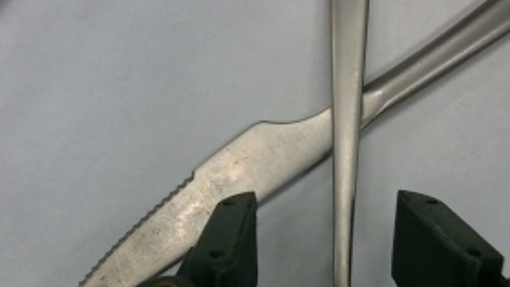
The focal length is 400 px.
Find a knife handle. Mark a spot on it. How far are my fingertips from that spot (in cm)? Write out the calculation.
Where the fingertips would meet: at (330, 218), depth ≈ 11.2 cm
Knife handle: at (454, 53), depth ≈ 12.5 cm
Ahead = object depth - fingertip depth = 12.5 - 11.2 = 1.3 cm
Right of the fingertips ≈ 4.1 cm
Down from the fingertips ≈ -5.2 cm
Distance = √(ahead² + right² + down²) = √(1.3² + 4.1² + (-5.2)²) = 6.7 cm
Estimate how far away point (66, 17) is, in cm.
12.1
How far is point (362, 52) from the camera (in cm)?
12.3
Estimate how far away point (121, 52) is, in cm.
12.1
